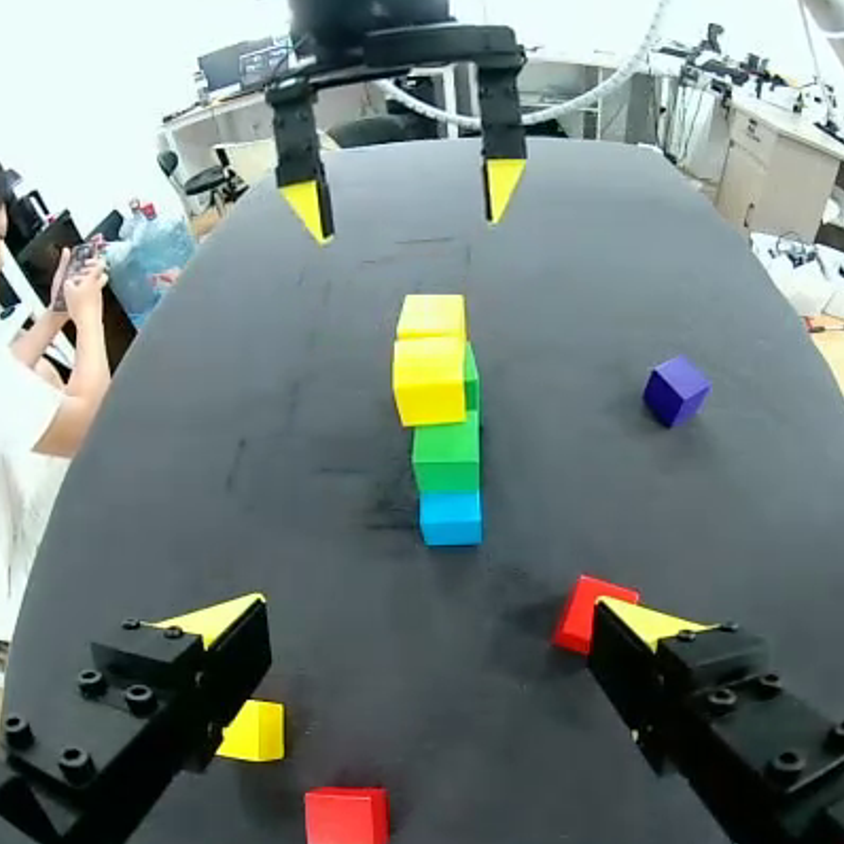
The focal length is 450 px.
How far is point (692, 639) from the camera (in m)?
0.070
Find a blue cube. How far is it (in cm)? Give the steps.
Location: (452, 516)
Edges: (420, 519), (480, 519)
Size in pixels = 480 - 420 = 60 px
Actual size ≈ 2.9 cm
Distance = focal length × actual size / size in pixels = 450 × 2.9 / 60 = 21.8 cm
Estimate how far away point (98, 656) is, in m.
0.058
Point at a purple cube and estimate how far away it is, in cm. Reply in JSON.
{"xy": [677, 389], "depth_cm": 24.6}
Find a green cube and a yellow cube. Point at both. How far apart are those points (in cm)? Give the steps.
Green cube: at (446, 456), depth ≈ 20.2 cm
Yellow cube: at (429, 365), depth ≈ 19.5 cm
Offset across the image ≈ 4.1 cm
Depth offset = 20.2 - 19.5 = 0.7 cm
Distance = √(offset across the image² + depth offset²) = √(4.1² + 0.7²) = 4.2 cm
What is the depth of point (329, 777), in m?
0.170
